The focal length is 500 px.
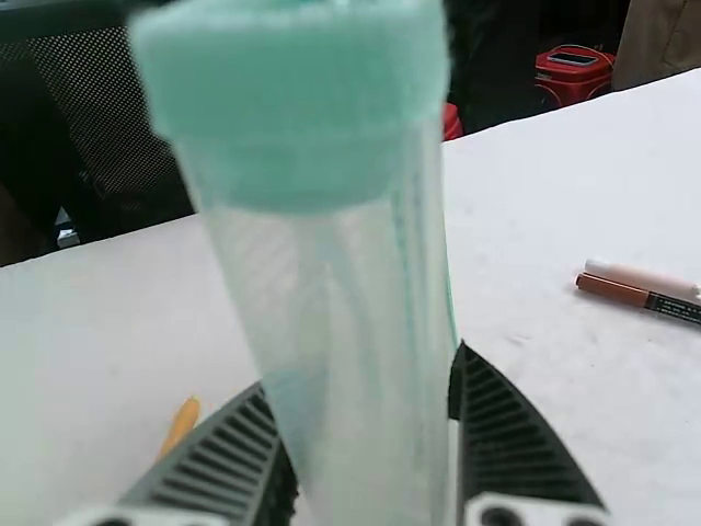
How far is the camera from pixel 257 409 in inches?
5.05

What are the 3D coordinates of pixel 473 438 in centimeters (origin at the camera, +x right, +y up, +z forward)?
(3.0, -4.1, 11.3)

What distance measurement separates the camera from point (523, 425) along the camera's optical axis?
11.6cm

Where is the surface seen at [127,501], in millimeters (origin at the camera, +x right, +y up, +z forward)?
(-41, -47, 96)

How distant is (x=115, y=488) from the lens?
0.23 meters

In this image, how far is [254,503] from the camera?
10.1 cm

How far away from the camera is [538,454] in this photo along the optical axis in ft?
0.35

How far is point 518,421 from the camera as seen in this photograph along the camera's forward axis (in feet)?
0.38

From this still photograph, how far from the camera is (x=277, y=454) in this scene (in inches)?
4.63

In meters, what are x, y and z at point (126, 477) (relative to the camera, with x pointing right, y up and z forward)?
(-0.099, -0.103, 0.234)

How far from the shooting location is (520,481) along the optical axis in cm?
10.0

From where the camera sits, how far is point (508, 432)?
114 mm
